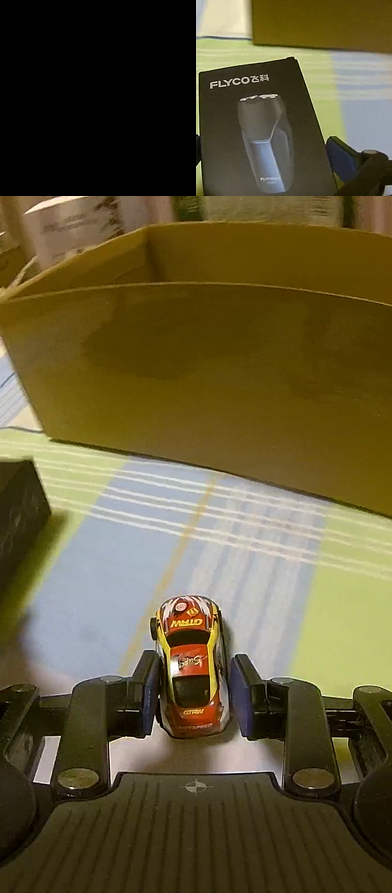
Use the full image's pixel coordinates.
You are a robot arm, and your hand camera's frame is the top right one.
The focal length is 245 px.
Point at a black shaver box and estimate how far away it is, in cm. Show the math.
Position in the image: (261, 132)
Edge pixels: (201, 149), (320, 130)
Size in the image = sqrt((320 - 201)**2 + (149 - 130)**2) = 121 px
Actual size ~ 6.8 cm
Depth = focal length * actual size / size in the image = 245 * 6.8 / 121 = 13.8 cm
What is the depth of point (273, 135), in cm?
13.2
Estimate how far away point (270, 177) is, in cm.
11.9
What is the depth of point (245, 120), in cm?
13.8
